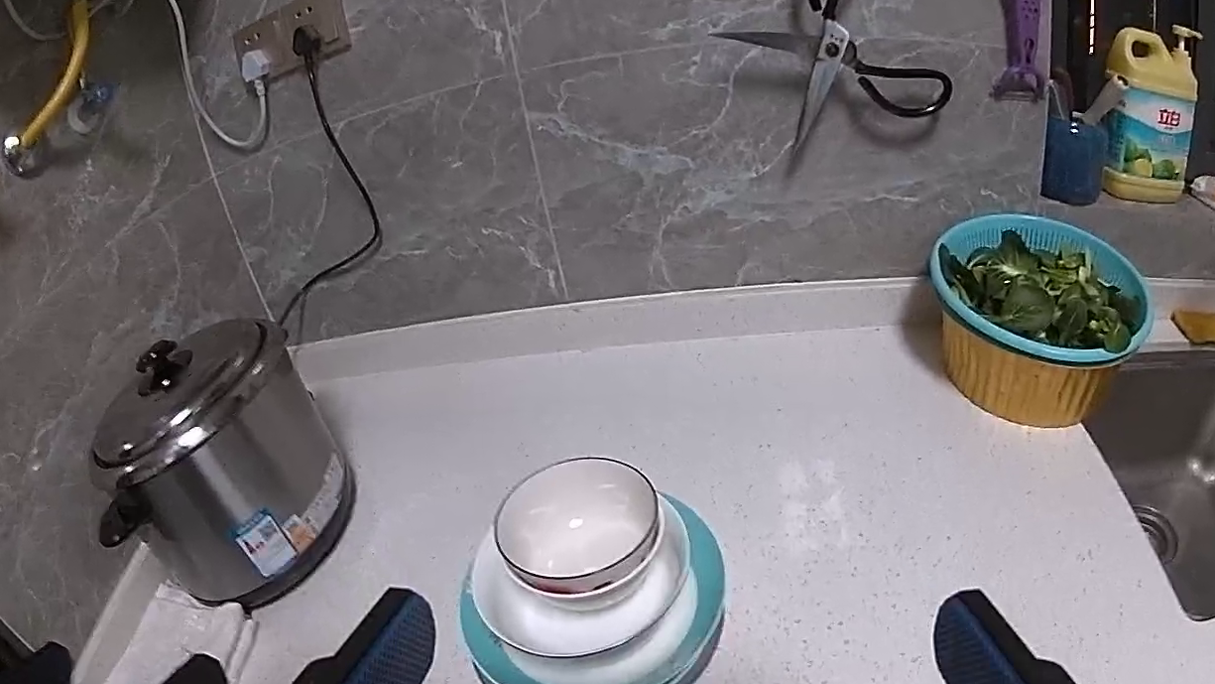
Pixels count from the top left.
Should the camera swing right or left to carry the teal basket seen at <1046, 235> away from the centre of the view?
Left.
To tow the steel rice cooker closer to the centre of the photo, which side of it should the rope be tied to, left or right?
Right.
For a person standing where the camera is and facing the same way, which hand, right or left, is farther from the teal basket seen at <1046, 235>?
Left.
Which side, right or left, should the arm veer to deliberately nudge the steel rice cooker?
Left.
